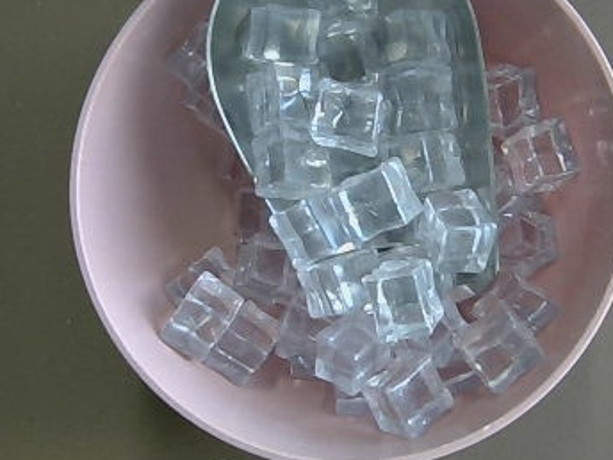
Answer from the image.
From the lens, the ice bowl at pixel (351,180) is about 29 cm away.
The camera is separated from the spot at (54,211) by 40 cm.
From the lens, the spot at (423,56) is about 29 cm away.
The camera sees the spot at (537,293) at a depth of 30 cm.
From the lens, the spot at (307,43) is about 30 cm away.
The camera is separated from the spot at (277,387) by 33 cm.
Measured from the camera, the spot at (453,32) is 29 cm away.
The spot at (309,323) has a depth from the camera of 32 cm.
